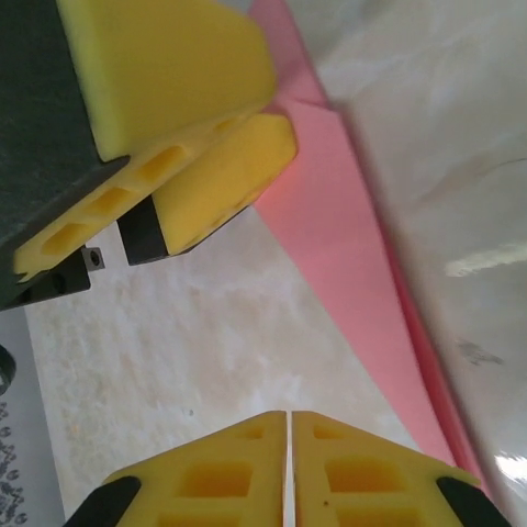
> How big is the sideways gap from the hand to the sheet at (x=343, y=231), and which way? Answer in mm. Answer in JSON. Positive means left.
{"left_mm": -18}
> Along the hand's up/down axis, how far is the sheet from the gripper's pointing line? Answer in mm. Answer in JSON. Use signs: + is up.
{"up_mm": 20}
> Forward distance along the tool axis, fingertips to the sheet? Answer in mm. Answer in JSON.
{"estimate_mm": 68}
